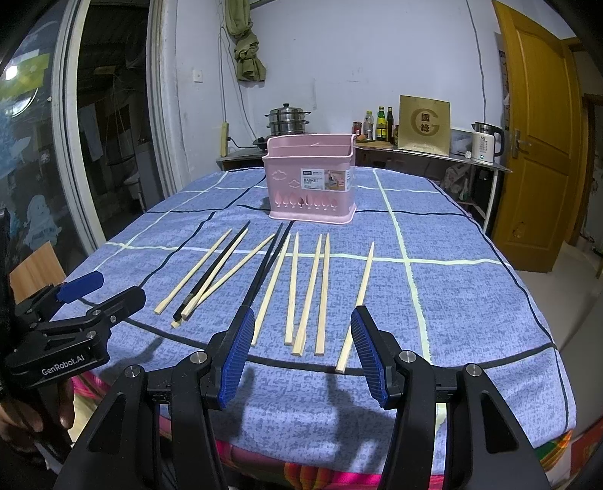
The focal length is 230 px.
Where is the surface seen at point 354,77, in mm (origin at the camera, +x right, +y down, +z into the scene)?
(379, -1205, 1328)

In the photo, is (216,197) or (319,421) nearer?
(319,421)

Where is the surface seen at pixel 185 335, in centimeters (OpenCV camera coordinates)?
(-11.1, 8.6, 19.3)

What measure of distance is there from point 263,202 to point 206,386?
0.437 m

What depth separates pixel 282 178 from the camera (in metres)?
0.375

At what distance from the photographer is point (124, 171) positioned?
2493 millimetres

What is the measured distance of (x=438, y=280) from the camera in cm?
23.4

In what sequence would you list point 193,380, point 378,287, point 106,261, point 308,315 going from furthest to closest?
1. point 106,261
2. point 378,287
3. point 308,315
4. point 193,380

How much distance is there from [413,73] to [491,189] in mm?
943

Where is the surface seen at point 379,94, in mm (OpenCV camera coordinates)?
(545, -1069, 1339)

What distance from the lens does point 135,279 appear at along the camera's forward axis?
0.272m

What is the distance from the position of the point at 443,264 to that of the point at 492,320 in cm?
10.6

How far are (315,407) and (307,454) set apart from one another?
3.1cm

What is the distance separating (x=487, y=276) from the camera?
224 mm

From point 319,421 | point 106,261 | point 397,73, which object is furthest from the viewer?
point 397,73

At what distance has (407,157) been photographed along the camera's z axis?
1.405 metres

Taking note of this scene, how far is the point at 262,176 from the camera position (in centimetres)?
68.8

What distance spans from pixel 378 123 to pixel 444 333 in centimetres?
160.3

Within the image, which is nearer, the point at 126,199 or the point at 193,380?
the point at 193,380

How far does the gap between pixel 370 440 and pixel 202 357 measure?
0.104 metres

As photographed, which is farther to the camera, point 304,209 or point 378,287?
point 304,209

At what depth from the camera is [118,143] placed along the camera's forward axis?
2.227m

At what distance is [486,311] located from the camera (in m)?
0.180
